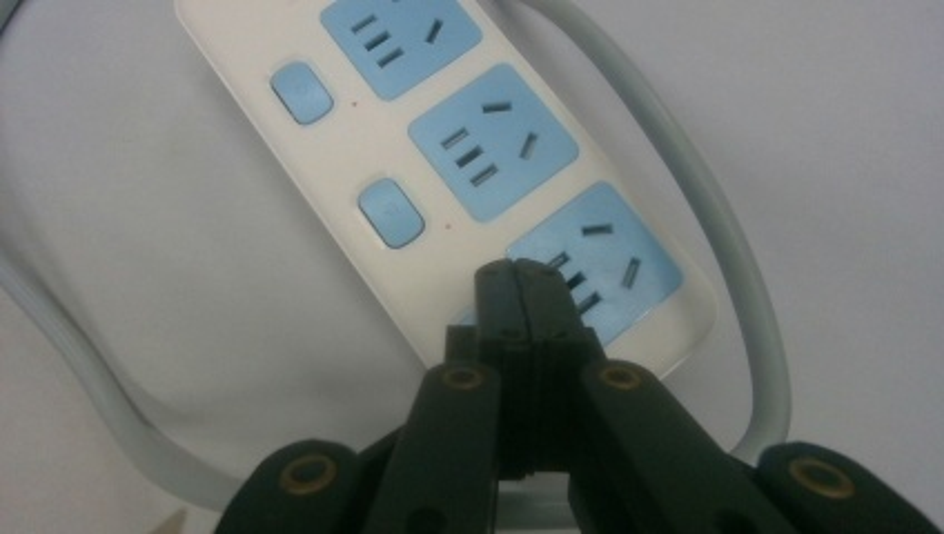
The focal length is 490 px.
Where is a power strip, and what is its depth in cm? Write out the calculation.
Pixel: (453, 174)
Opposite edges: (343, 247), (551, 90)
Size in pixels = sqrt((551 - 343)**2 + (247 - 90)**2) = 261 px
Real size ~ 6.9 cm
Distance = focal length * real size / size in pixels = 490 * 6.9 / 261 = 13.0 cm
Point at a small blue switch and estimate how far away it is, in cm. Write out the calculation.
Pixel: (384, 205)
Opposite edges: (370, 185), (410, 239)
Size in pixels = sqrt((410 - 370)**2 + (239 - 185)**2) = 67 px
Real size ~ 1.8 cm
Distance = focal length * real size / size in pixels = 490 * 1.8 / 67 = 13.2 cm
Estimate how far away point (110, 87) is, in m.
0.16
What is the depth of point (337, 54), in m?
0.13
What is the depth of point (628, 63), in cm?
16.3
